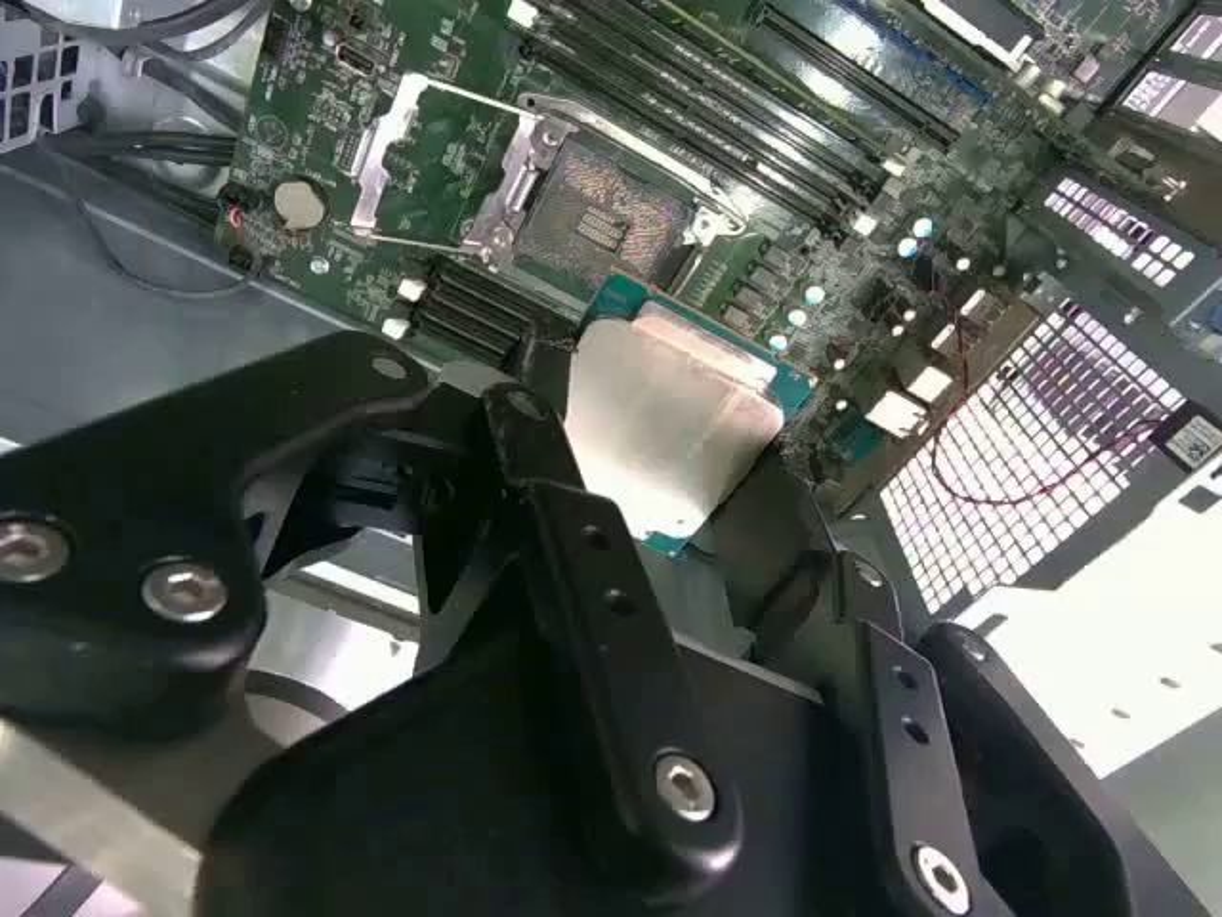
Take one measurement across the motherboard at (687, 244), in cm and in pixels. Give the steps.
True size ≈ 33.1 cm
Endpoints: (226, 244), (1011, 244)
Size in the image = 1011 - 226 = 785 px
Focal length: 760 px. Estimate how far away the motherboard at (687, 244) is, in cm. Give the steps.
Distance = focal length * true size / size in the image = 760 * 33.1 / 785 = 32.0 cm
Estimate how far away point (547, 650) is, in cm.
7.5
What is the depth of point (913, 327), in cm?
33.6
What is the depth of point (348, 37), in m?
0.273
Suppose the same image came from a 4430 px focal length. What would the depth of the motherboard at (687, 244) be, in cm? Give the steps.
Distance = focal length * true size / size in the image = 4430 * 33.1 / 785 = 186.8 cm
